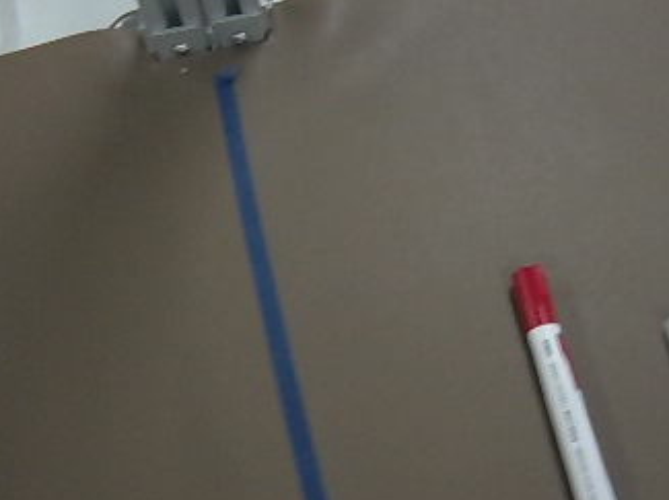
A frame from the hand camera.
**depth of the point at <346, 350>
Measure in m.**
0.451 m

**Give an estimate of the distance between the point at <379, 31> and the point at <373, 19>. Measure in m.**
0.010 m

**Of the point at <163, 83> and the point at <507, 418>, which has the smaller depth?**
the point at <507, 418>

**How far is the point at <252, 414> from me, looking through this camera, in m?**
0.440 m

**Looking at this photo, what's the depth of the point at <379, 31>, in m?**
0.539 m

